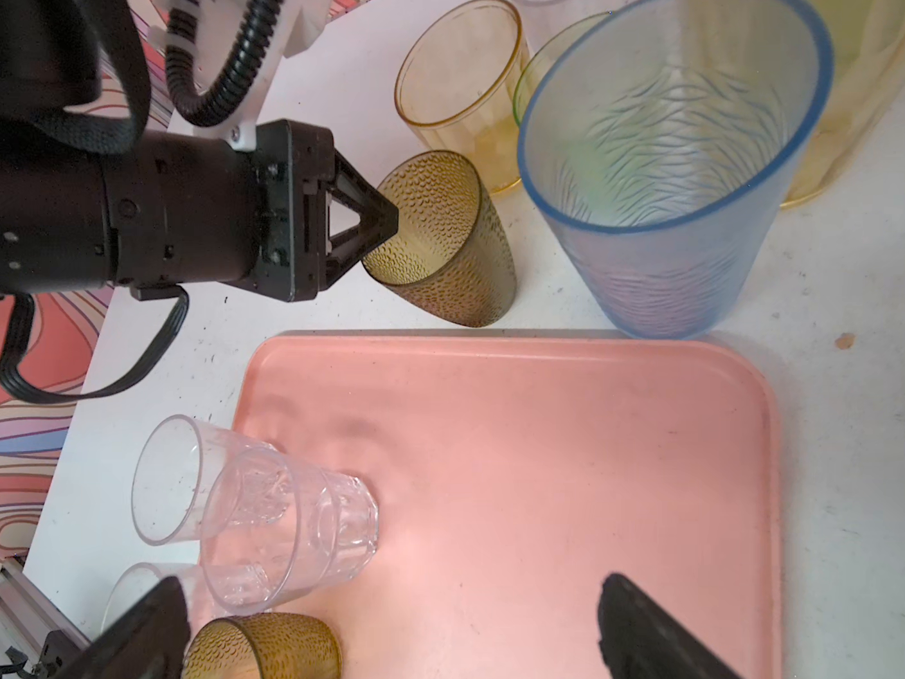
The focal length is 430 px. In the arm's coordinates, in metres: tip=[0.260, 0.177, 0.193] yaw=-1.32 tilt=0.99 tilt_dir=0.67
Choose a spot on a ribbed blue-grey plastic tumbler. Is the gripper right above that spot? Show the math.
Ribbed blue-grey plastic tumbler: pixel (669, 122)
Going straight down, the gripper lands at: (564, 574)
Gap right in the picture ≈ 0.086 m
Gap up in the picture ≈ 0.165 m
Picture right, in the arm's axes = (cos(yaw), sin(yaw)) = (cos(-1.32), sin(-1.32)) = (0.248, -0.969)
Picture up, in the arm's axes = (-sin(yaw), cos(yaw)) = (0.969, 0.248)
Move = gap right × picture right + gap up × picture up = 0.086 × (0.248, -0.969) + 0.165 × (0.969, 0.248) = (0.181, -0.042) m
Target = tip + move = (0.260, 0.177) + (0.181, -0.042) = (0.441, 0.135) m
Distance to move = √(0.181² + (-0.042)²) = 0.186 m
Lined up (within 0.02 m)? 0.186 ≥ 0.02, so no
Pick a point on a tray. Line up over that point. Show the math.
Tray: pixel (562, 462)
Going straight down, the gripper lands at: (564, 574)
Gap right in the picture ≈ 0.007 m
Gap up in the picture ≈ 0.055 m
Picture right, in the arm's axes = (cos(yaw), sin(yaw)) = (cos(-1.32), sin(-1.32)) = (0.248, -0.969)
Picture up, in the arm's axes = (-sin(yaw), cos(yaw)) = (0.969, 0.248)
Move = gap right × picture right + gap up × picture up = 0.007 × (0.248, -0.969) + 0.055 × (0.969, 0.248) = (0.055, 0.007) m
Target = tip + move = (0.260, 0.177) + (0.055, 0.007) = (0.315, 0.184) m
Distance to move = √(0.055² + 0.007²) = 0.055 m
Lined up before moving (within 0.02 m)? 0.055 ≥ 0.02, so no
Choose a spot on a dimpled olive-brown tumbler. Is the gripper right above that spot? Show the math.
Dimpled olive-brown tumbler: pixel (262, 663)
Going straight down, the gripper lands at: (564, 574)
Gap right in the picture ≈ -0.148 m
Gap up in the picture ≈ -0.044 m
Picture right, in the arm's axes = (cos(yaw), sin(yaw)) = (cos(-1.32), sin(-1.32)) = (0.248, -0.969)
Picture up, in the arm's axes = (-sin(yaw), cos(yaw)) = (0.969, 0.248)
Move = gap right × picture right + gap up × picture up = -0.148 × (0.248, -0.969) + (-0.044) × (0.969, 0.248) = (-0.079, 0.132) m
Target = tip + move = (0.260, 0.177) + (-0.079, 0.132) = (0.181, 0.309) m
Distance to move = √((-0.079)² + 0.132²) = 0.154 m
Lined up (within 0.02 m)? 0.154 ≥ 0.02, so no
